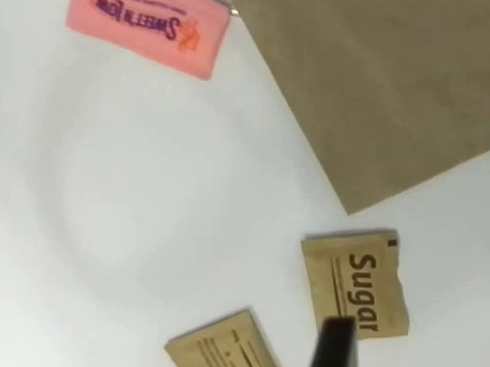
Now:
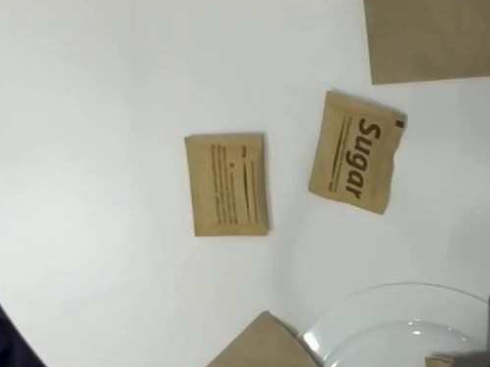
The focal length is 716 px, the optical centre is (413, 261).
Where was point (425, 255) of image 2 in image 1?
[466, 355]
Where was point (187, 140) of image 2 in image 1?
[168, 347]
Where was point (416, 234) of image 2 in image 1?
[449, 340]
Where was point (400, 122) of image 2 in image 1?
[392, 241]
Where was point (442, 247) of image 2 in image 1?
[481, 340]
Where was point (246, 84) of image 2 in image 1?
[209, 268]
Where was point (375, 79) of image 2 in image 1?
[349, 208]
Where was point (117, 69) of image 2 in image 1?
[59, 308]
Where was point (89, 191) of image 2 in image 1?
out of view
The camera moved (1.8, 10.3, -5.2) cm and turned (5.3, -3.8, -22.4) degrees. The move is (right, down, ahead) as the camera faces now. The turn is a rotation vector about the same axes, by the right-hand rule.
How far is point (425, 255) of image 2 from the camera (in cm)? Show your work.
In image 1: (466, 355)
Lens distortion: small
Without the rotation = (466, 355) rotated by (-5.3, 3.8, 22.4) degrees = (460, 445)
Shift in y = 445 − 255 = 190 px
Pixels from centre = 445 − 261 = 184 px
Depth = (focal length × move down − pixels from centre × move ahead) ÷ shift = (716 × 10.3 − 184 × (-5.2)) ÷ 190 = (7374.8 − (-956.8)) ÷ 190 = 8331.6 ÷ 190 = 43.9 cm
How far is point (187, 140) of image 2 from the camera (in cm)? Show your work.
In image 1: (168, 347)
Lens distortion: small
Without the rotation = (168, 347) rotated by (-5.3, 3.8, 22.4) degrees = (190, 321)
Shift in y = 321 − 140 = 181 px
Pixels from centre = 321 − 261 = 60 px
Depth = (focal length × move down − pixels from centre × move ahead) ÷ shift = (716 × 10.3 − 60 × (-5.2)) ÷ 181 = (7374.8 − (-312)) ÷ 181 = 7686.8 ÷ 181 = 42.5 cm
